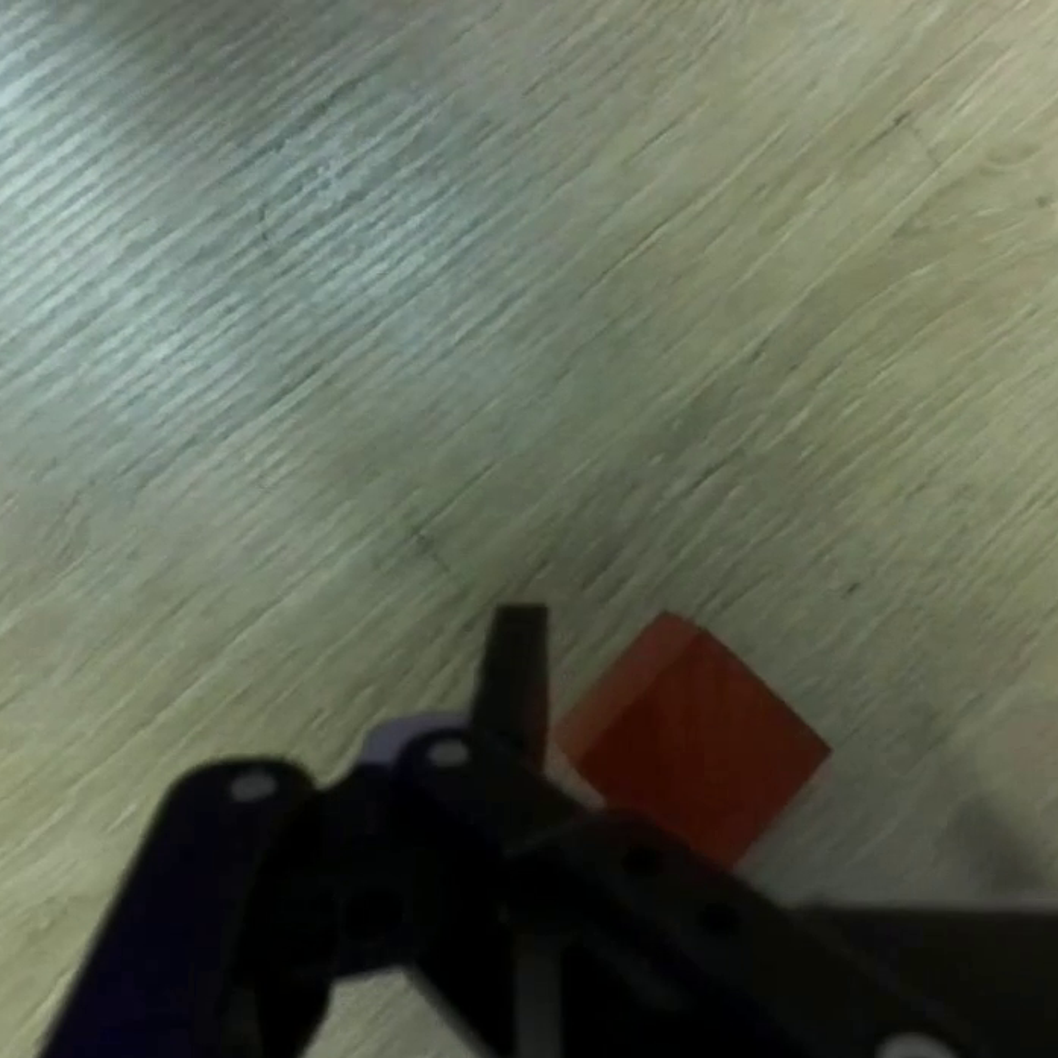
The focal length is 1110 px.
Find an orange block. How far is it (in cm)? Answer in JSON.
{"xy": [685, 741], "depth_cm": 23.1}
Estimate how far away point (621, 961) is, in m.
0.085
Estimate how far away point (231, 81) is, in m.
0.244
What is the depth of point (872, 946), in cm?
9.0
